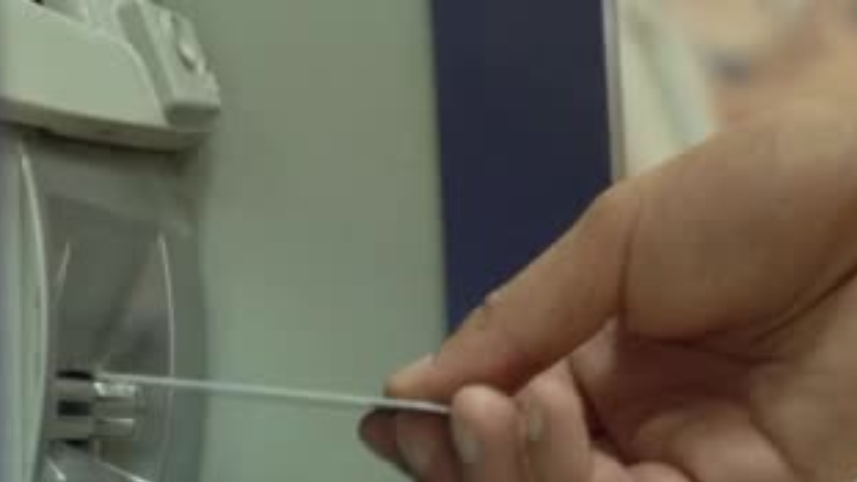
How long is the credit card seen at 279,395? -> 8.3cm.
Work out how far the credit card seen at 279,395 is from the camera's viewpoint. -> 58.1cm.
